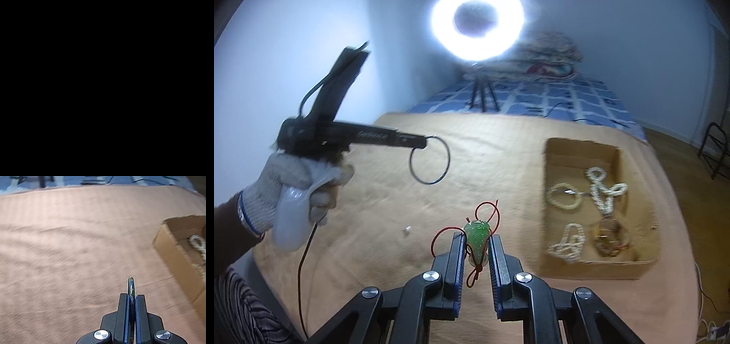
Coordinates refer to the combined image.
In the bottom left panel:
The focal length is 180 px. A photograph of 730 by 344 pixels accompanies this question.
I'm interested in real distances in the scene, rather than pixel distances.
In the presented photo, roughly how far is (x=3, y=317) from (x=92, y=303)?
14.2 cm

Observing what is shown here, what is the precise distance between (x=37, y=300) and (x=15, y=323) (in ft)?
0.165

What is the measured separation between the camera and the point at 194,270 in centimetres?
24.8

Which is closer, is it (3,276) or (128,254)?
(3,276)

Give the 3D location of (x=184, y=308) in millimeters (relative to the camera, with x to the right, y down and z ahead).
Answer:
(134, 83, 272)

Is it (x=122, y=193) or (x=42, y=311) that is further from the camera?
(x=122, y=193)

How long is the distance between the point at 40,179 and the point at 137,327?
46.5 centimetres

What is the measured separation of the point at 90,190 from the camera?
0.461m

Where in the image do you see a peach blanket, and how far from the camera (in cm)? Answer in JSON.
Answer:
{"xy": [14, 274], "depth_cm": 27.8}

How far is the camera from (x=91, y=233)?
0.359m

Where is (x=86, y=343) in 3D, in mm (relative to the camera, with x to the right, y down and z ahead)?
(-9, 38, 77)

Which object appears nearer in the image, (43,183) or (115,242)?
(115,242)

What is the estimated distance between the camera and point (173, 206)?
0.473 meters

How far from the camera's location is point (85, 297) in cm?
27.1

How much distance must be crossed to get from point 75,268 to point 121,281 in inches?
3.20

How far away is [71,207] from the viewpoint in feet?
1.326

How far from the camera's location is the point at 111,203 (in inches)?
17.16

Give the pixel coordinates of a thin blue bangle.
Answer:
[130, 285]

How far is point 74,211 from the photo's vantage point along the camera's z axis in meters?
0.397
